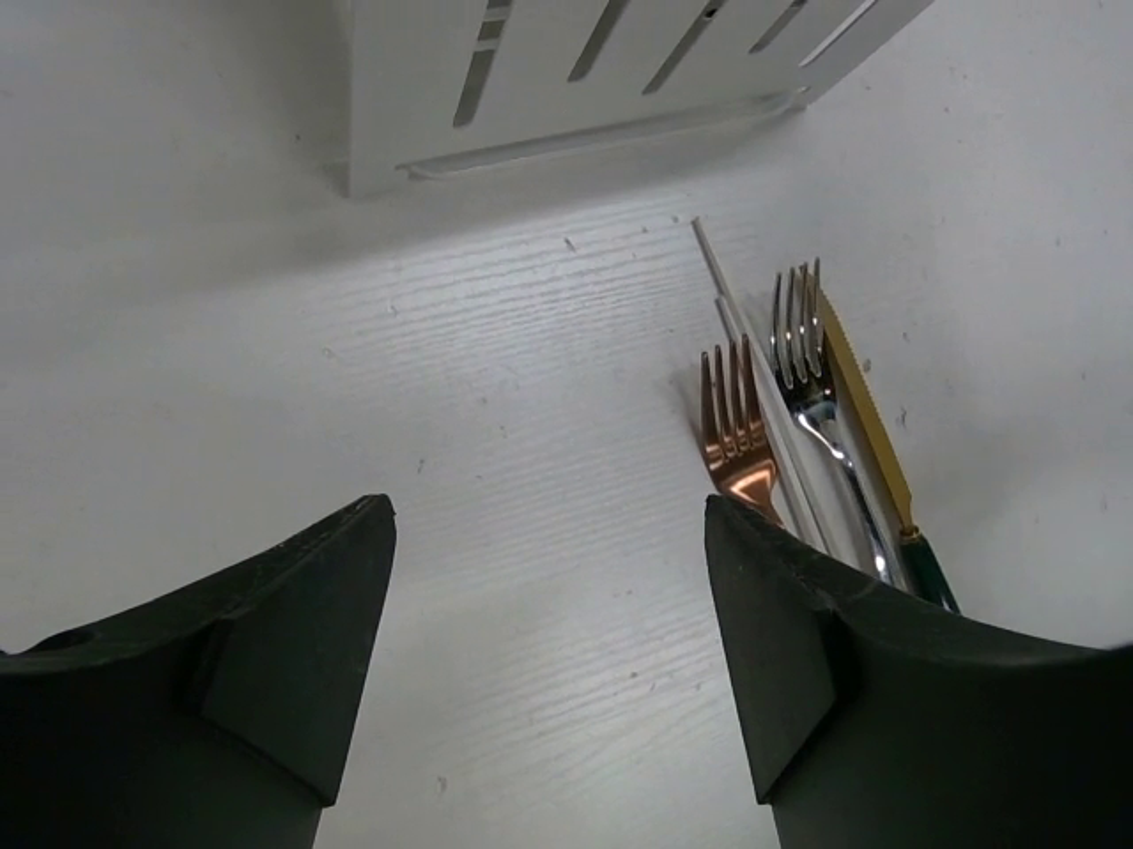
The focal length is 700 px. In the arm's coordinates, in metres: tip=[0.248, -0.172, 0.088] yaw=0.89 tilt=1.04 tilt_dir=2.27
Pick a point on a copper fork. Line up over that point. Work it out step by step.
Copper fork: pixel (737, 450)
Spot straight below the gripper: (478, 513)
Error right in the picture ~ 0.095 m
Error up in the picture ~ 0.023 m
Picture right, in the arm's axes = (cos(yaw), sin(yaw)) = (cos(0.89), sin(0.89)) = (0.629, 0.777)
Picture up, in the arm's axes = (-sin(yaw), cos(yaw)) = (-0.777, 0.629)
Move = error right * picture right + error up * picture up = 0.095 * (0.629, 0.777) + 0.023 * (-0.777, 0.629) = (0.042, 0.088) m
New position = tip + move = (0.248, -0.172) + (0.042, 0.088) = (0.290, -0.084) m
Length of the move = sqrt(0.042**2 + 0.088**2) = 0.098 m
Lined up before moving (within 0.02 m)? 0.098 >= 0.02, so no
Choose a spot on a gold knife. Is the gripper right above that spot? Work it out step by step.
Gold knife: pixel (917, 558)
Spot straight below the gripper: (478, 513)
Error right in the picture ~ 0.172 m
Error up in the picture ~ -0.019 m
Picture right, in the arm's axes = (cos(yaw), sin(yaw)) = (cos(0.89), sin(0.89)) = (0.629, 0.777)
Picture up, in the arm's axes = (-sin(yaw), cos(yaw)) = (-0.777, 0.629)
Move = error right * picture right + error up * picture up = 0.172 * (0.629, 0.777) + (-0.019) * (-0.777, 0.629) = (0.123, 0.122) m
New position = tip + move = (0.248, -0.172) + (0.123, 0.122) = (0.371, -0.050) m
Length of the move = sqrt(0.123**2 + 0.122**2) = 0.173 m
Lined up (within 0.02 m)? 0.173 >= 0.02, so no
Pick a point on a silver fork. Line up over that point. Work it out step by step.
Silver fork: pixel (801, 363)
Spot straight below the gripper: (478, 513)
Error right in the picture ~ 0.124 m
Error up in the picture ~ 0.057 m
Picture right, in the arm's axes = (cos(yaw), sin(yaw)) = (cos(0.89), sin(0.89)) = (0.629, 0.777)
Picture up, in the arm's axes = (-sin(yaw), cos(yaw)) = (-0.777, 0.629)
Move = error right * picture right + error up * picture up = 0.124 * (0.629, 0.777) + 0.057 * (-0.777, 0.629) = (0.034, 0.132) m
New position = tip + move = (0.248, -0.172) + (0.034, 0.132) = (0.282, -0.040) m
Length of the move = sqrt(0.034**2 + 0.132**2) = 0.136 m
Lined up before moving (within 0.02 m)? 0.136 >= 0.02, so no
